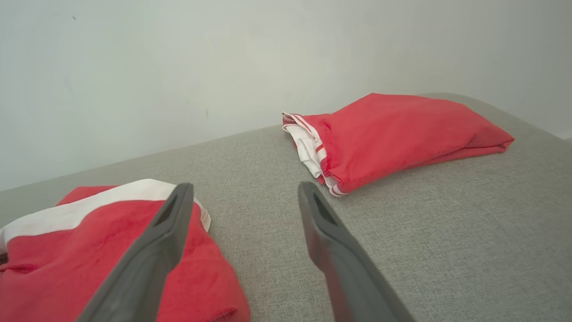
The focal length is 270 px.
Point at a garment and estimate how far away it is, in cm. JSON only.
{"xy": [393, 133], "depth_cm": 26.6}
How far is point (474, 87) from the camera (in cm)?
55.2
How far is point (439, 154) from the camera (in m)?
0.247
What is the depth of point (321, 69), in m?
0.534
